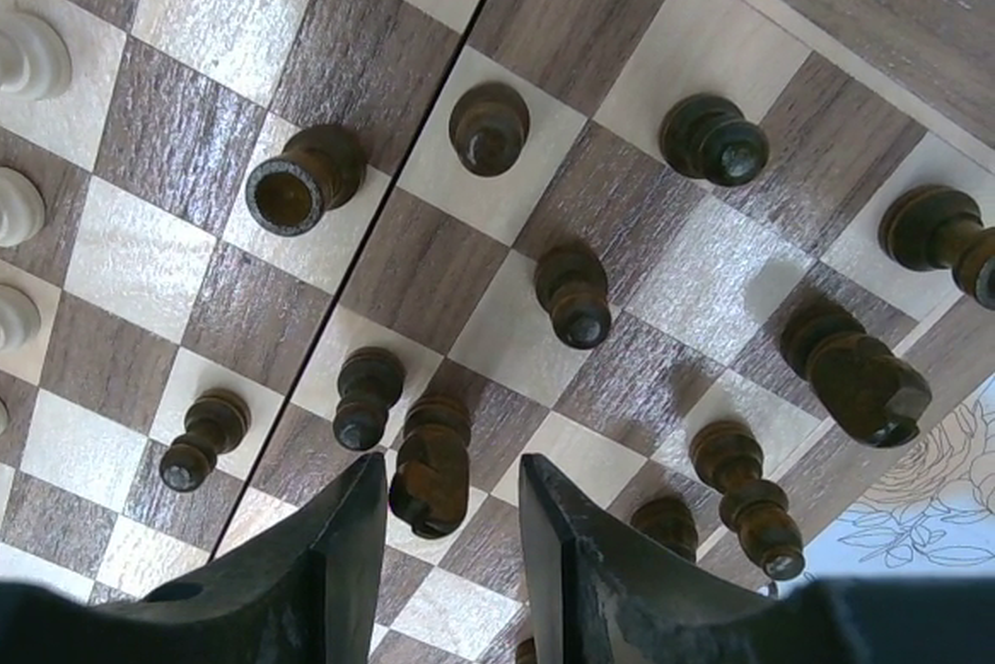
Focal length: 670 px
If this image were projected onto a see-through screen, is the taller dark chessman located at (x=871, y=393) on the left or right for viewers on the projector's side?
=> Right.
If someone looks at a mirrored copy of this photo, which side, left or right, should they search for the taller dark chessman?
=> Left.
